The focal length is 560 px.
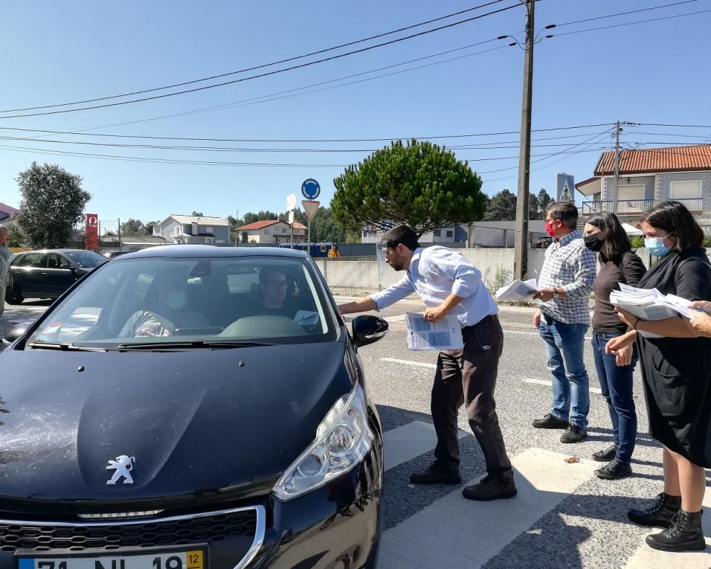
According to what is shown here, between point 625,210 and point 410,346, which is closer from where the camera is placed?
point 410,346

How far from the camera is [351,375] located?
2471 millimetres

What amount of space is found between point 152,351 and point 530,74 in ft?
51.9

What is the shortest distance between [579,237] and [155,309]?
3.25 m

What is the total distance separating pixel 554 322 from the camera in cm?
448

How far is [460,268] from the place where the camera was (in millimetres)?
3365

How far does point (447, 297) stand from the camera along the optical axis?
3.40m

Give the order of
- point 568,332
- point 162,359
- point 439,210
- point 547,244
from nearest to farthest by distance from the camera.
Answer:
1. point 162,359
2. point 568,332
3. point 547,244
4. point 439,210

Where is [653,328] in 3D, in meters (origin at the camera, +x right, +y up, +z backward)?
(1.41, -0.21, -2.67)

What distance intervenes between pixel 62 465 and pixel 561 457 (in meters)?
3.37

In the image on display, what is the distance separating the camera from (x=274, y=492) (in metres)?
1.85

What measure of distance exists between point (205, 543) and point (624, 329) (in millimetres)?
3057

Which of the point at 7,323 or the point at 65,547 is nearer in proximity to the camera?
the point at 65,547

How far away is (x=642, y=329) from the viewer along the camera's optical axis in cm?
273

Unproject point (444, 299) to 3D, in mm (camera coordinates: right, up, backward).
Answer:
(558, -93, -3529)

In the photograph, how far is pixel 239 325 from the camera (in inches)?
117

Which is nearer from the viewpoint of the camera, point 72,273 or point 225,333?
point 225,333

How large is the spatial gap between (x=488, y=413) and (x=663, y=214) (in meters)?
1.44

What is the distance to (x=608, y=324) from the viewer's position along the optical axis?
379 centimetres

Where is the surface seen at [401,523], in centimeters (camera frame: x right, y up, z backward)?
(26, -132, -311)

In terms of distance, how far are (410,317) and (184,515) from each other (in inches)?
80.3

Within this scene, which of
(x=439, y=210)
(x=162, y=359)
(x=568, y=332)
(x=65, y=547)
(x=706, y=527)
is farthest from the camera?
(x=439, y=210)

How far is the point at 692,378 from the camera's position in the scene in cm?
268
